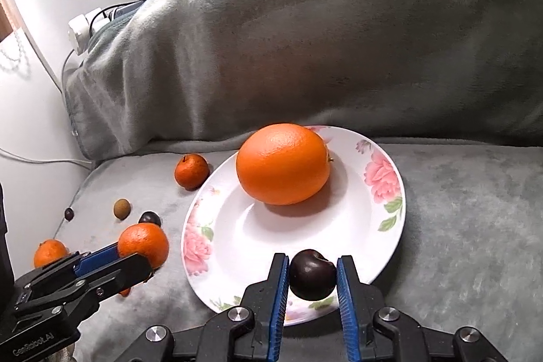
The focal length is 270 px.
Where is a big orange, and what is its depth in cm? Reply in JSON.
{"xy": [284, 163], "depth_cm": 18.8}
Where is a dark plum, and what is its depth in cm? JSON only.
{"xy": [312, 274], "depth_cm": 11.6}
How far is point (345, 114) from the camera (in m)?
0.26
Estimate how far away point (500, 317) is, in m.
0.13
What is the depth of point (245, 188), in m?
0.21
